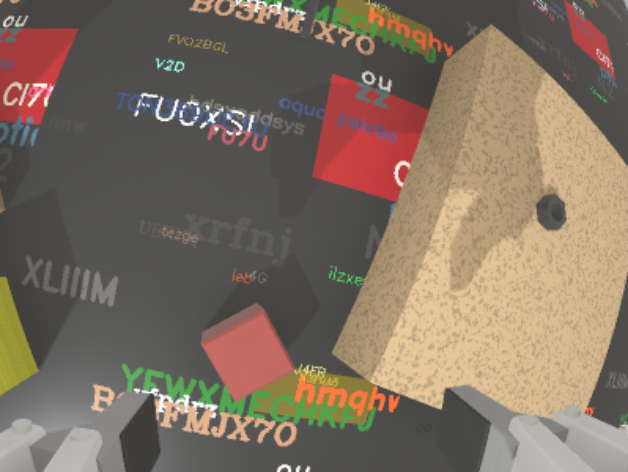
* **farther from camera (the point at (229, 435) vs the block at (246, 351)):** the point at (229, 435)
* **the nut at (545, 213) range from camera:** 16.5 cm
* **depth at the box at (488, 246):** 16.0 cm
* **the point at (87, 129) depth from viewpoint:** 16.7 cm
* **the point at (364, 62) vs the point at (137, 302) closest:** the point at (137, 302)
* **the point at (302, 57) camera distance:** 20.1 cm
